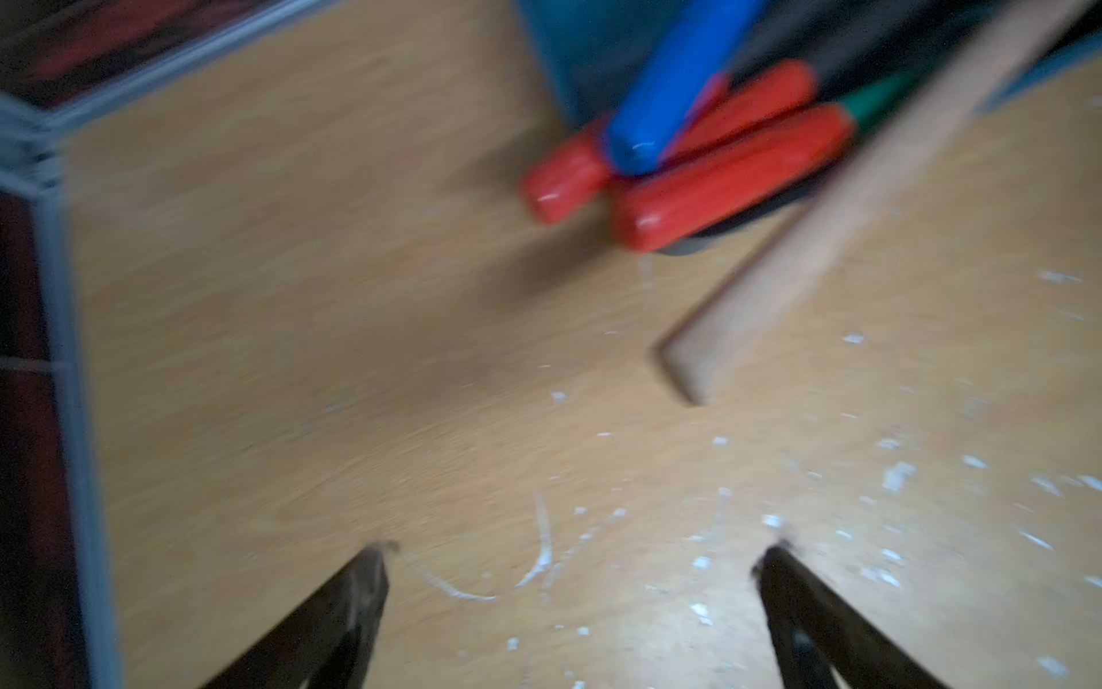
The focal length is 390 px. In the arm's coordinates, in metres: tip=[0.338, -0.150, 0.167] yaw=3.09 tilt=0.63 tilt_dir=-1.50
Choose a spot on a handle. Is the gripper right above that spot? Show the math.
Handle: at (721, 331)
Where the gripper would land: (579, 468)
Offset right in the picture ~ 0.053 m
Offset up in the picture ~ 0.060 m
Picture right, in the arm's axes = (cos(yaw), sin(yaw)) = (cos(3.09), sin(3.09)) = (-0.999, 0.052)
Picture up, in the arm's axes = (-sin(yaw), cos(yaw)) = (-0.052, -0.999)
Move = offset right * picture right + offset up * picture up = 0.053 * (-0.999, 0.052) + 0.060 * (-0.052, -0.999) = (-0.056, -0.057) m
Target = tip + move = (0.338, -0.150) + (-0.056, -0.057) = (0.282, -0.207) m
Distance to move = sqrt((-0.056)**2 + (-0.057)**2) = 0.080 m
Lined up (within 0.02 m)? 0.080 >= 0.02, so no
